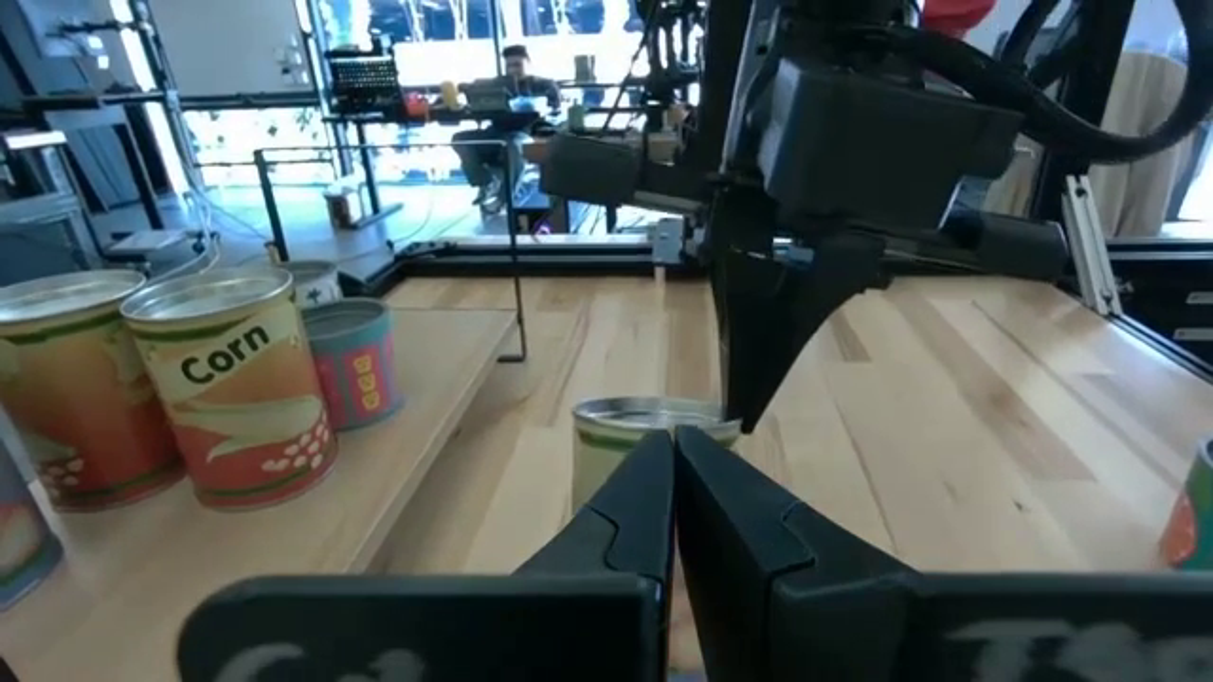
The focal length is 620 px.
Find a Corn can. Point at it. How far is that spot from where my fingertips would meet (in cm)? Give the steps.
Where the fingertips would meet: pixel (669, 454), depth ≈ 11.0 cm
Corn can: pixel (239, 387), depth ≈ 26.8 cm
Ahead = object depth - fingertip depth = 26.8 - 11.0 = 15.8 cm
Right of the fingertips ≈ -17.4 cm
Down from the fingertips ≈ -0.1 cm
Total distance = √(ahead² + right² + down²) = √(15.8² + (-17.4)² + (-0.1)²) = 23.5 cm
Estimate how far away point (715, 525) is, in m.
0.077
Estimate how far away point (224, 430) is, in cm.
27.2
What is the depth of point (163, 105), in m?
3.415
